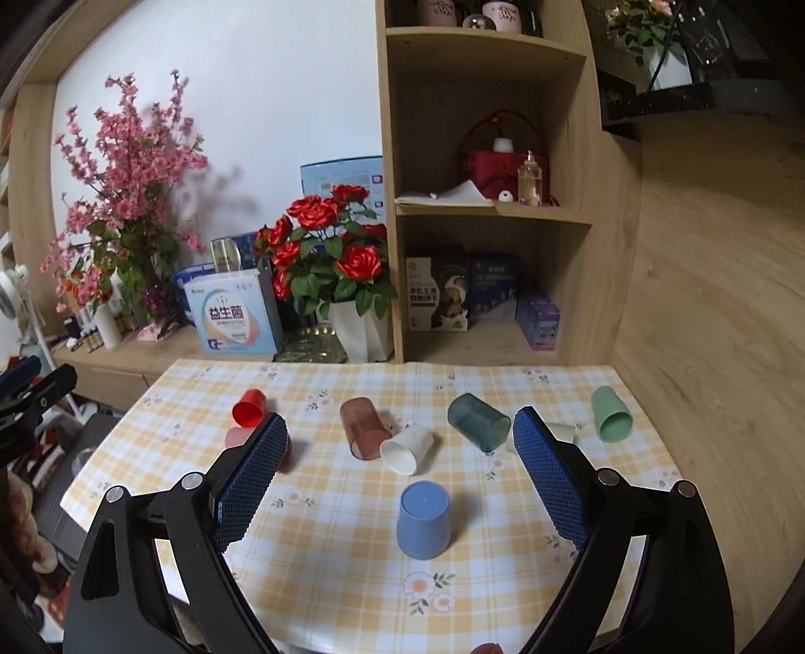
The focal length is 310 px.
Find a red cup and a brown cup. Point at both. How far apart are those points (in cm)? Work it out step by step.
Red cup: pixel (250, 407), depth ≈ 54.4 cm
Brown cup: pixel (364, 427), depth ≈ 45.5 cm
Difference in the image plane ≈ 23.3 cm
Depth difference = 54.4 − 45.5 = 8.9 cm
Total distance = √(difference in the image plane² + depth difference²) = √(23.3² + 8.9²) = 24.9 cm
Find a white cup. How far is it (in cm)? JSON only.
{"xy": [408, 449], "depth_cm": 42.4}
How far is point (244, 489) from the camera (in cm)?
7.8
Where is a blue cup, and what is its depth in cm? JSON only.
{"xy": [424, 519], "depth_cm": 27.6}
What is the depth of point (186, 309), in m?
1.023
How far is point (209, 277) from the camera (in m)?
0.772
